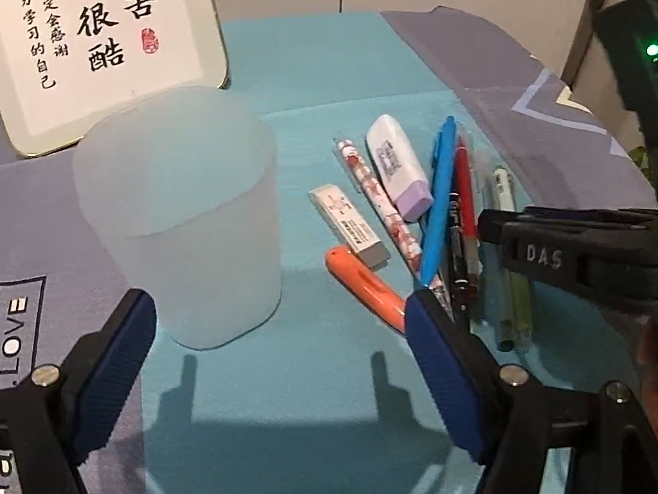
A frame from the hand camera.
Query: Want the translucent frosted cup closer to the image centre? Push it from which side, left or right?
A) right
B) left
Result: B
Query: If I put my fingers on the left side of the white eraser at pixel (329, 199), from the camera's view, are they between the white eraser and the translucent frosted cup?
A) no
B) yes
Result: B
